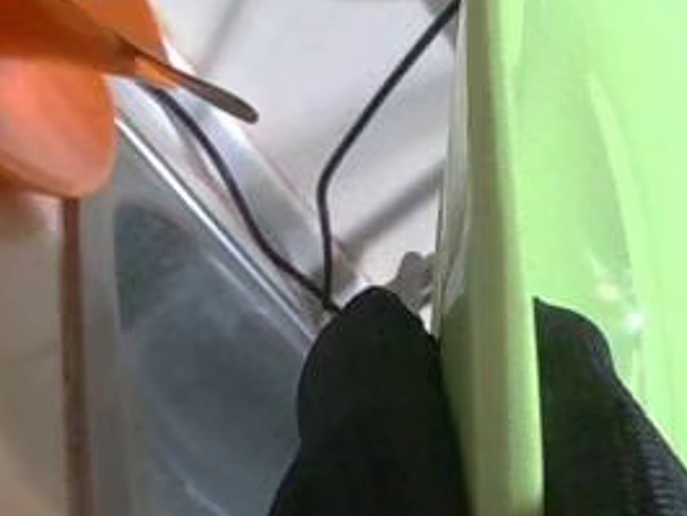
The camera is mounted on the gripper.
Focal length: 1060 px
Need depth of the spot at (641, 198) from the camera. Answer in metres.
Approx. 0.209 metres
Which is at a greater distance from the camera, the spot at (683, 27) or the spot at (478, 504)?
The spot at (683, 27)
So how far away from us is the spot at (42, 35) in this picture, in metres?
Approx. 0.320 metres
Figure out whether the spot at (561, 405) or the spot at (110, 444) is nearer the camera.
The spot at (561, 405)
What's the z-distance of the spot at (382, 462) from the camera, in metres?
Approx. 0.067 metres
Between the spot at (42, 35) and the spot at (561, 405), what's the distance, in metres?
Approx. 0.280 metres
